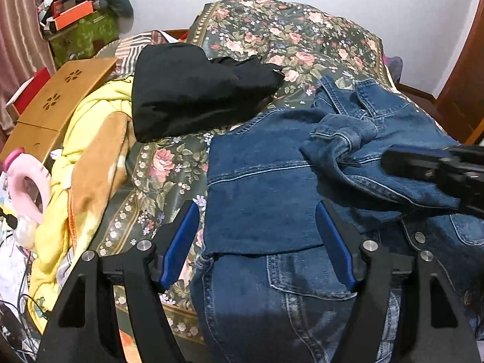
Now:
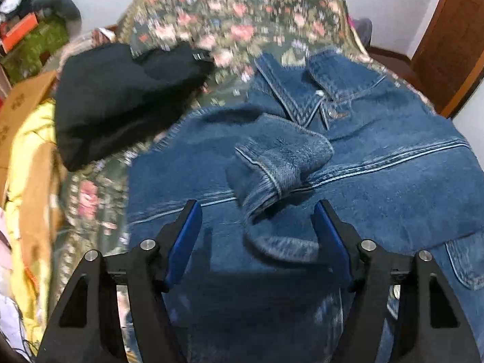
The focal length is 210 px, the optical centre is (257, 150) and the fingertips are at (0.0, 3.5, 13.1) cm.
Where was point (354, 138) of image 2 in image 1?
[386, 139]
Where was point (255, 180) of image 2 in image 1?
[334, 143]
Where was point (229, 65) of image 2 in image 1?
[296, 81]
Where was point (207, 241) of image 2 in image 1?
[290, 189]
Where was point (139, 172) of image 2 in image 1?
[220, 148]
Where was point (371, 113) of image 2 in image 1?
[398, 127]
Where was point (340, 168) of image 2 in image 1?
[378, 154]
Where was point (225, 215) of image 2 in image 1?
[303, 174]
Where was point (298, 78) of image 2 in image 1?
[348, 98]
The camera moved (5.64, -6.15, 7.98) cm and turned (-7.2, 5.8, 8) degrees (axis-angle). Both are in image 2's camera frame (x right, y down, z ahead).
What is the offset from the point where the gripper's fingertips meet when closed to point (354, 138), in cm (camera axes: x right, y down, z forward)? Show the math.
In image 1: (386, 139)
Lens distortion: too large to triangulate
Estimated depth: about 20.4 cm
Right of the camera: about 10.3 cm
Down from the camera: about -1.3 cm
From the fingertips = (right, down, depth) - fingertips = (10.3, -1.3, 20.4) - (0.0, 3.5, 13.1) = (10.3, -4.8, 7.3) cm
Is that point where the fingertips would close? no
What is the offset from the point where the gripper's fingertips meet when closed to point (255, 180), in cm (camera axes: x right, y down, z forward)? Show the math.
In image 1: (334, 143)
Lens distortion: small
Corrected for the turn = (334, 143) rotated by (7.2, -5.8, -8) degrees = (308, 108)
Parallax in y = 108 - 180 = -72 px
Pixels from centre = 108 - 150 = -42 px
Depth = (focal length * move down - pixels from centre * move ahead) / parallax = (210 * (-6.15) - (-42) * 7.98) / (-72) = (-1291.5 - (-335.16)) / (-72) = -956.34 / (-72) = 13.3 cm
Right of the camera = (x - centre x) * depth / focal length = (255 - 257) * 13.3 / 210 = -0.1 cm
Down from the camera = (y - centre y) * depth / focal length = (180 - 150) * 13.3 / 210 = 1.9 cm
From the fingertips = (right, down, depth) - fingertips = (-0.1, 1.9, 13.3) - (0.0, 3.5, 13.1) = (-0.1, -1.6, 0.2) cm
Is that point where the fingertips would close? maybe
